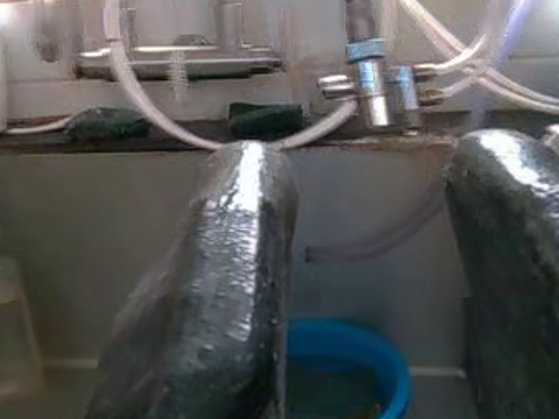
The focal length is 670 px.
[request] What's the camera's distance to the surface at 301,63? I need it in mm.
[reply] Approximately 563 mm.
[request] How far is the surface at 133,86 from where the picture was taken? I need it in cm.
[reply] Maybe 54.3 cm.
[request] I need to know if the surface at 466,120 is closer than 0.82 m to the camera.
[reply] Yes
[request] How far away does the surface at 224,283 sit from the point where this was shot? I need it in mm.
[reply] Looks like 62 mm.
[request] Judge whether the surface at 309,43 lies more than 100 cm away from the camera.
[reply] No
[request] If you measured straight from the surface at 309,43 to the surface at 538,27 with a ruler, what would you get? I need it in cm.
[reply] Best guess: 18.9 cm.
